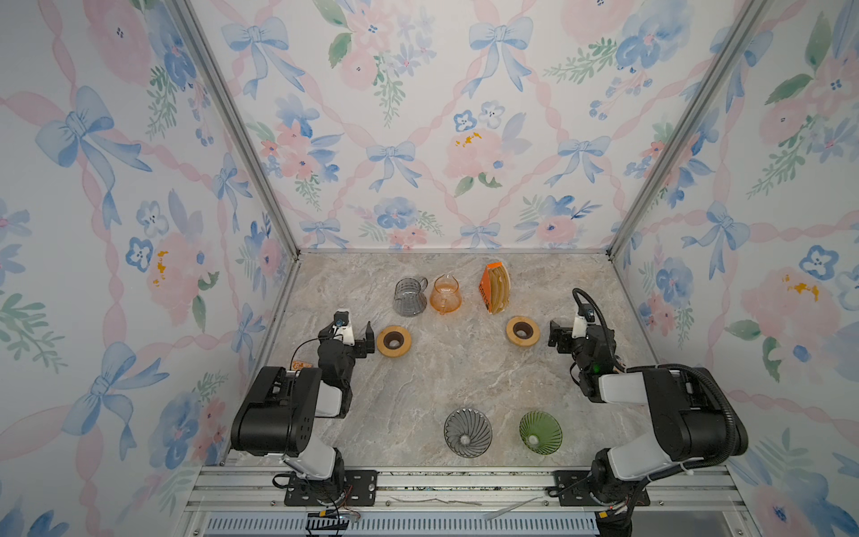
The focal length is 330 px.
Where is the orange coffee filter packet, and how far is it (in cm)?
(495, 283), 105.0 cm
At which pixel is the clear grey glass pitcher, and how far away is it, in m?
(409, 300), 1.005 m
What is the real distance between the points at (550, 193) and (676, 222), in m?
0.369
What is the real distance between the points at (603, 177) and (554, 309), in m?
0.447
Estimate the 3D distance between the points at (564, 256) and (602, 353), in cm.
58.0
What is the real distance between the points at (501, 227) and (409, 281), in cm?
41.8
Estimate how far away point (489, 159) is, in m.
1.020
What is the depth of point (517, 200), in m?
1.130
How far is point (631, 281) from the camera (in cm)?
120.4
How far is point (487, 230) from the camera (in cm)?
123.0
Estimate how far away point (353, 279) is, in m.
1.165
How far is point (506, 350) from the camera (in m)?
0.989
